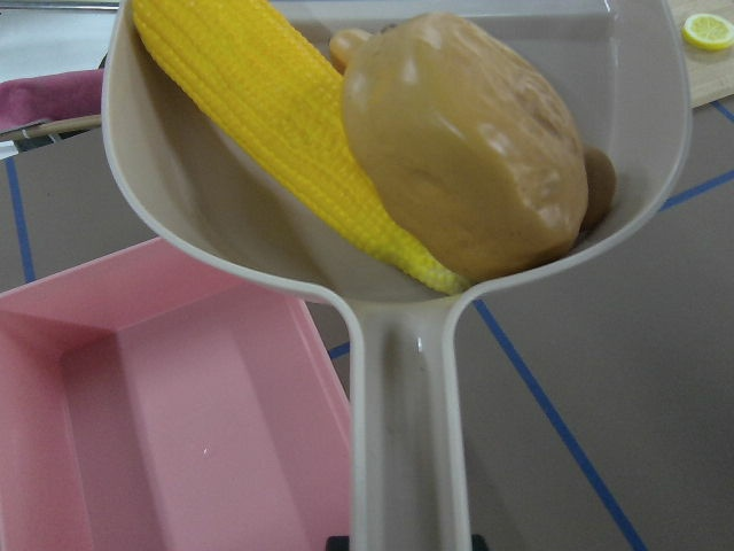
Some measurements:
| farther from lens, the spot at (501, 109) or the spot at (707, 305) | The spot at (707, 305) |
| the spot at (666, 86) depth from viewpoint | 20 cm |
| farther one between the spot at (232, 437) and the spot at (265, 22) | The spot at (232, 437) |
| the spot at (494, 62) camera depth | 15 cm |
| line length the spot at (707, 305) to the spot at (232, 437) | 46 cm |
